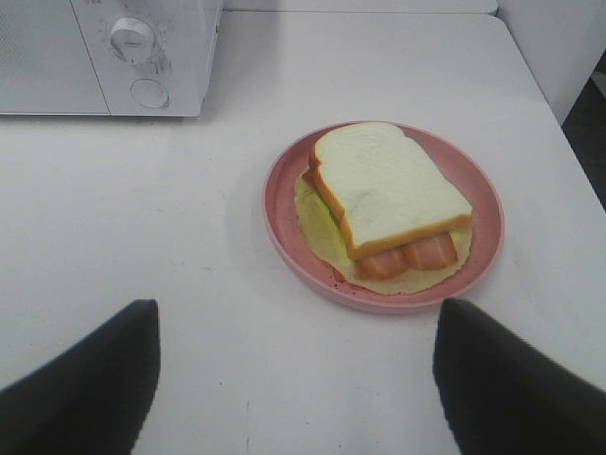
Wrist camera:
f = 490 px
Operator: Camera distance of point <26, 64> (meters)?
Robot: 0.458 m.
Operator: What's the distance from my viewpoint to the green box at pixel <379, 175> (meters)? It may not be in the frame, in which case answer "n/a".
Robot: n/a
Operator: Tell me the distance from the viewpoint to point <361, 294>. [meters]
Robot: 0.397 m.
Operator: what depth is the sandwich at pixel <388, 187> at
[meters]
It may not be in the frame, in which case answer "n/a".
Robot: 0.414 m.
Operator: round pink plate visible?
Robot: Yes.
